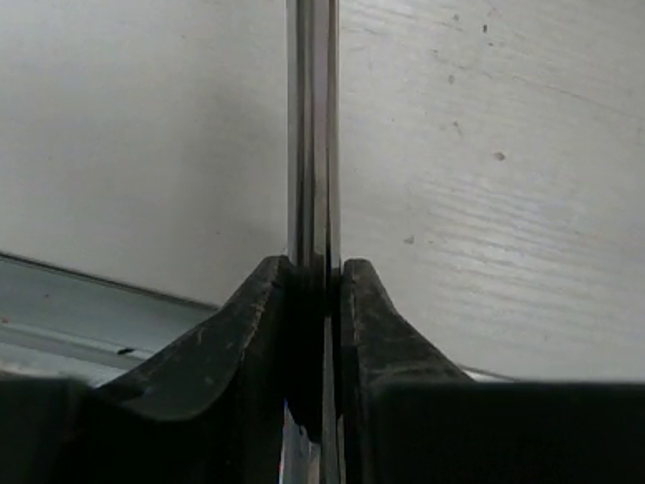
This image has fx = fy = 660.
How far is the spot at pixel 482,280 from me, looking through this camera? 20.8cm
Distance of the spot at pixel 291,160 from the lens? 19.3cm
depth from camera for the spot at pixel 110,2 18.2cm
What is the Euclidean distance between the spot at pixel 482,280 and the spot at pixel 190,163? 9.8cm
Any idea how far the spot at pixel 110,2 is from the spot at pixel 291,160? 6.8cm
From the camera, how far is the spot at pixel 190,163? 19.5cm
